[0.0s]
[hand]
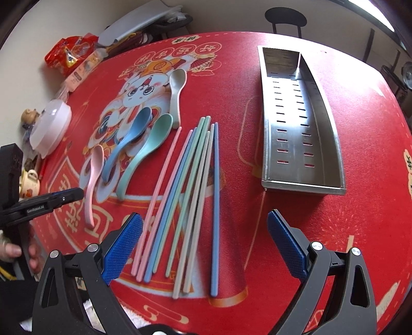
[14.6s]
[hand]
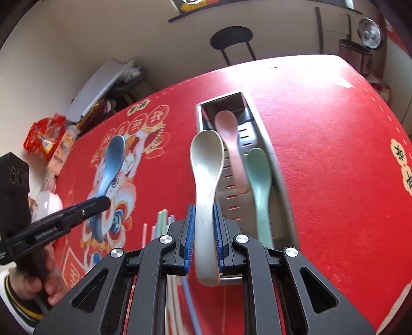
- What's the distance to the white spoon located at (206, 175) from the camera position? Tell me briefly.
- Approximately 141 mm.
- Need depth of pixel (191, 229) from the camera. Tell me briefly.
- Estimated at 91 mm.
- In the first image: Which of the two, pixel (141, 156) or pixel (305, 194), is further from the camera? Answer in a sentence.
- It would be pixel (141, 156).
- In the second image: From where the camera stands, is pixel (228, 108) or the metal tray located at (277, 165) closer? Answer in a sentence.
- That would be the metal tray located at (277, 165).
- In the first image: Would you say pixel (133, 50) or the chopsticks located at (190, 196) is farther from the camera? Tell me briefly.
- Pixel (133, 50), I'd say.
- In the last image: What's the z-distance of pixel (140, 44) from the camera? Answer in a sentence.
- I'd estimate 793 mm.
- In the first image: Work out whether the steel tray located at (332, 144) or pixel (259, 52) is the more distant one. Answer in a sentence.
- Pixel (259, 52) lies farther out.
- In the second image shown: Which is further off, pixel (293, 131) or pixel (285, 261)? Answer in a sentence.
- Pixel (293, 131) is more distant.
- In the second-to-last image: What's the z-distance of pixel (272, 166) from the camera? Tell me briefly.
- Estimated at 181 mm.
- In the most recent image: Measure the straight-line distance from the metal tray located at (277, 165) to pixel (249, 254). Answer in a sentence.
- That's roughly 128 mm.
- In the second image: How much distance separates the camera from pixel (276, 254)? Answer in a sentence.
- It's roughly 68 mm from the lens.
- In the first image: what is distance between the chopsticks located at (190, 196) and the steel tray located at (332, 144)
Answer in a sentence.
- The distance is about 186 mm.
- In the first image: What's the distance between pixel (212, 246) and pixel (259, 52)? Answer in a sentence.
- It comes to 318 mm.
